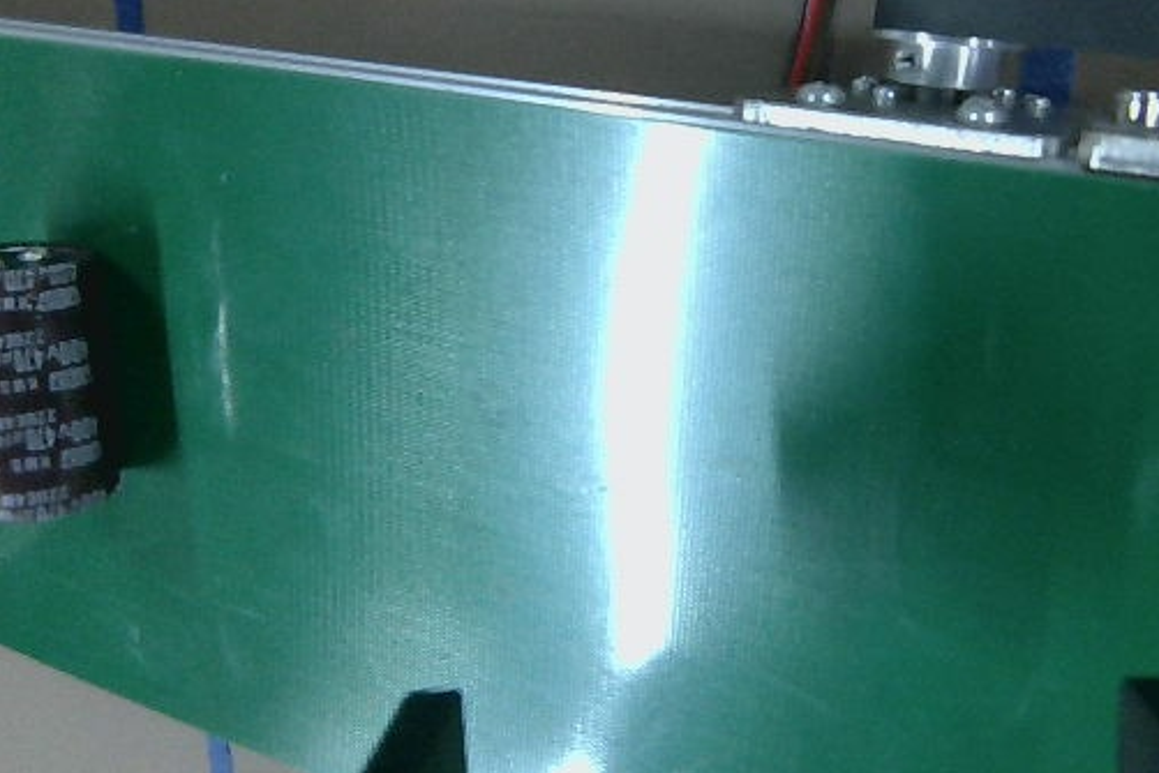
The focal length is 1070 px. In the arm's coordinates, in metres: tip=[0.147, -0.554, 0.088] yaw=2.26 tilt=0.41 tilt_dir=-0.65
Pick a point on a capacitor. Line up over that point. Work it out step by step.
Capacitor: pixel (35, 421)
Going straight down, the gripper lands at: (825, 642)
Offset right in the image ≈ -0.157 m
Offset up in the image ≈ 0.030 m
Image right, in the arm's axes = (cos(yaw), sin(yaw)) = (cos(2.26), sin(2.26)) = (-0.636, 0.772)
Image up, in the arm's axes = (-sin(yaw), cos(yaw)) = (-0.772, -0.636)
Move = offset right × image right + offset up × image up = -0.157 × (-0.636, 0.772) + 0.030 × (-0.772, -0.636) = (0.077, -0.140) m
New position = tip + move = (0.147, -0.554) + (0.077, -0.140) = (0.224, -0.694) m
Distance to move = √(0.077² + (-0.140)²) = 0.160 m
Lined up before moving (within 0.02 m)? 0.160 ≥ 0.02, so no
